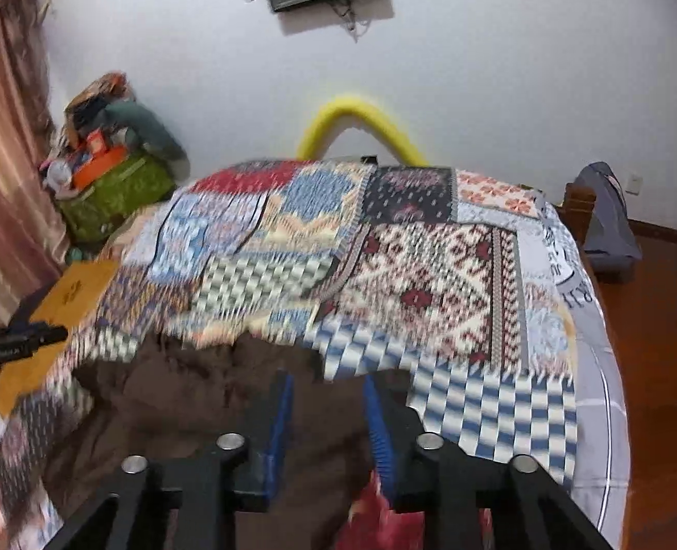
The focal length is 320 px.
Prompt: When you look at this photo, can you tell me which of the two, the spot at pixel 387,351 or the spot at pixel 475,436, is positioned farther away from the camera that took it?
Response: The spot at pixel 387,351, it's more distant.

Prompt: Camera distance of the spot at pixel 208,358? In metres, please. Round it.
Response: Approximately 0.28 meters.

Prompt: Can you tell how much farther the camera is from the spot at pixel 172,131 than from the spot at pixel 574,413? In metres, please. Round it.
Response: Roughly 1.16 meters.

Prompt: Say the depth of the spot at pixel 507,159. In metres, please. Round it.
Response: I'd estimate 1.11 meters.

Prompt: How far into the scene is the spot at pixel 261,336, counting from the camera? In metres, please. Round it.
Response: It's 0.29 meters away.

Prompt: Measure the spot at pixel 574,413 to the spot at pixel 387,351, straight line. In metres, please. Round it.
Response: Close to 0.17 meters.

